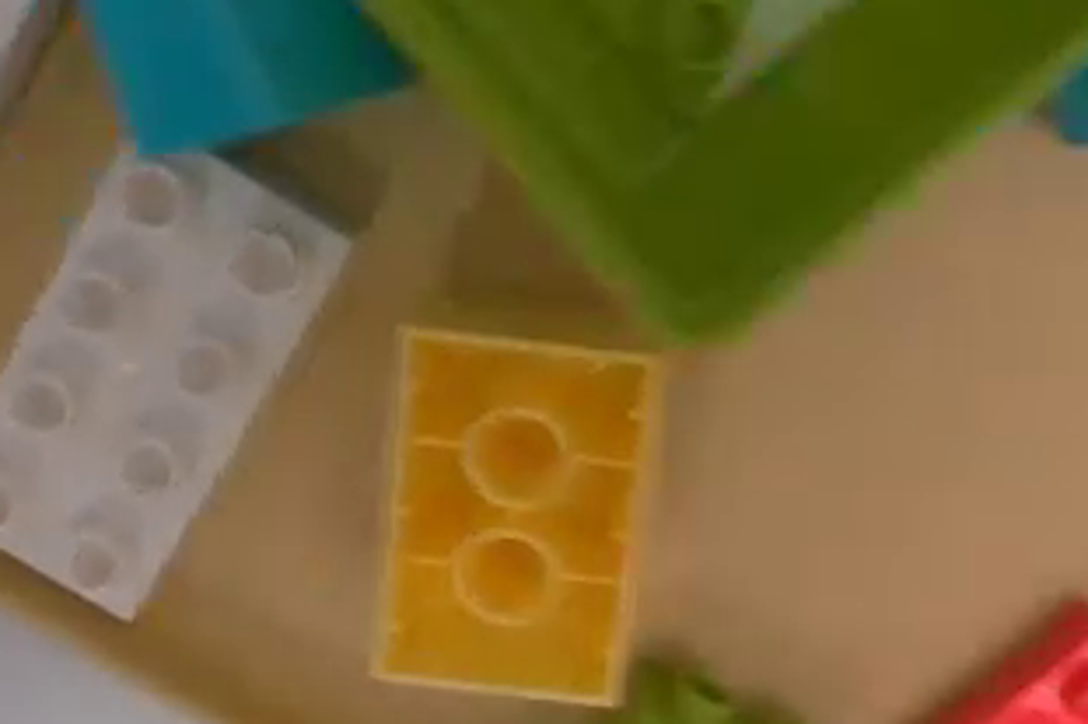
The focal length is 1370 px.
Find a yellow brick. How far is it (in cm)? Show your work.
Location: (512, 512)
Opposite edges: (491, 692), (534, 341)
Size in the image = sqrt((534 - 491)^2 + (692 - 341)^2) = 354 px
Actual size ≈ 4.7 cm
Depth = focal length * actual size / size in the image = 1370 * 4.7 / 354 = 18.2 cm
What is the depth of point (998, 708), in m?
0.195
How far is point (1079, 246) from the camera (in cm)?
18.4
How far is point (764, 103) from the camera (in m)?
0.155
